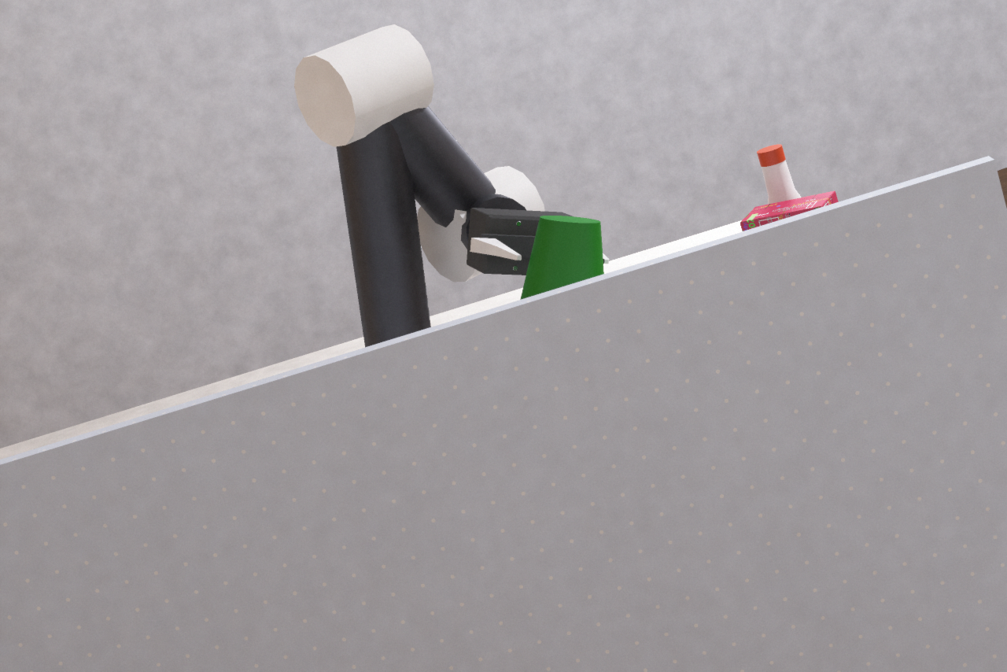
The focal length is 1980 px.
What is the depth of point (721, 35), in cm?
522.6
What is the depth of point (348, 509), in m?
1.790
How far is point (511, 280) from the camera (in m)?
5.281
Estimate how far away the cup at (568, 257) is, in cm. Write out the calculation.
True size ≈ 6.7 cm
Edge pixels: (530, 257), (603, 257)
Apparent size = 603 − 530 = 73 px
Distance from the camera = focal length × true size / apparent size = 1980 × 6.7 / 73 = 181.7 cm
